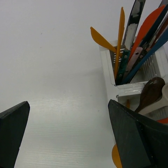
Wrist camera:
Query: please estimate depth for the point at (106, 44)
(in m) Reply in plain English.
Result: The camera is separated from the point at (106, 44) by 0.244 m.
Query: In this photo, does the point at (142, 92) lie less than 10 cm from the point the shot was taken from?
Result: No
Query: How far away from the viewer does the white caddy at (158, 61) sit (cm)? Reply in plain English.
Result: In this image, the depth of the white caddy at (158, 61) is roughly 23.8 cm.
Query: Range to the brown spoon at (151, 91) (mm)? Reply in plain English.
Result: Along the camera's viewing axis, the brown spoon at (151, 91) is 223 mm out.
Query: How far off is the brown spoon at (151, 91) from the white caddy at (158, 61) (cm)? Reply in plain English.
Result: The direct distance between the white caddy at (158, 61) and the brown spoon at (151, 91) works out to 5.5 cm.
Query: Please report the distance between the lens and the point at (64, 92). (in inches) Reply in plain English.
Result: The point at (64, 92) has a depth from the camera of 15.4 in.
